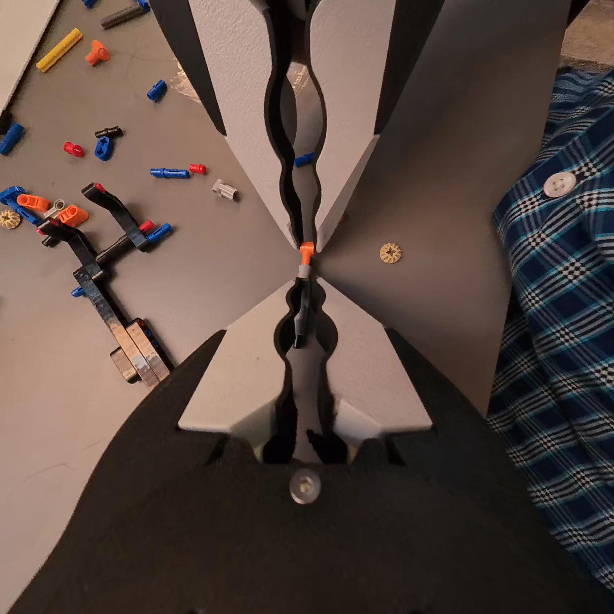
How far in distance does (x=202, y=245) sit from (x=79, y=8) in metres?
0.210

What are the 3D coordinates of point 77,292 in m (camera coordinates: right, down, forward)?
(-0.141, -0.009, 0.159)

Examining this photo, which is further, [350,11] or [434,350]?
[434,350]

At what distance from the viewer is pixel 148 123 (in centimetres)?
17.7

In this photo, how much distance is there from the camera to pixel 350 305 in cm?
10.8

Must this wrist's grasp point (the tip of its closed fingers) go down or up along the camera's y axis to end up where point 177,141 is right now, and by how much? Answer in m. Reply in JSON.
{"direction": "up", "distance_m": 0.097}

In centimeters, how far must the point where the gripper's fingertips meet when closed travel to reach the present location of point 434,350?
8.6

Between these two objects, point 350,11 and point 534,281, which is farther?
point 534,281

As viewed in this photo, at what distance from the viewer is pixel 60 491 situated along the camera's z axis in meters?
0.149

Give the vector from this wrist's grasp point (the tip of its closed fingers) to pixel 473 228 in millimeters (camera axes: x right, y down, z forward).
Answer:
(104, -34, 9)

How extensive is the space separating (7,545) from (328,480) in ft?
0.734

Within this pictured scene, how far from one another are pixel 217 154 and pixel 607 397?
0.244 m

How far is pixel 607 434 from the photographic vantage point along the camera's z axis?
12.1 cm

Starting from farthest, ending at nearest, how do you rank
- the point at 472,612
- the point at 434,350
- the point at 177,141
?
the point at 177,141, the point at 434,350, the point at 472,612

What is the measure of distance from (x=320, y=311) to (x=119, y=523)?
79 mm

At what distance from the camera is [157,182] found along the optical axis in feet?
0.564

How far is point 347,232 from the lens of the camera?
6.43 inches

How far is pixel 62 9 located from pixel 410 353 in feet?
1.108

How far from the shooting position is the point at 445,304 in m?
0.155

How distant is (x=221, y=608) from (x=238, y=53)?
0.137 m

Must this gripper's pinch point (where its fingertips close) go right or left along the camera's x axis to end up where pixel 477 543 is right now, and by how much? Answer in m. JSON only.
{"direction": "right", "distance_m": 0.028}

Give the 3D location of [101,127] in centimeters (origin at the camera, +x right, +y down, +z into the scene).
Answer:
(-14.2, -12.5, 17.8)

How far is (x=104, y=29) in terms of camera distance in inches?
7.41

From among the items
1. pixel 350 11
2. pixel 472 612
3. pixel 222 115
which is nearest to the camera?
pixel 472 612

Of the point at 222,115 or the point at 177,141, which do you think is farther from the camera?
the point at 177,141

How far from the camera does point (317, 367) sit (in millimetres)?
153

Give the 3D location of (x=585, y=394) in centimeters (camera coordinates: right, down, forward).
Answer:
(13.3, 4.2, 12.3)
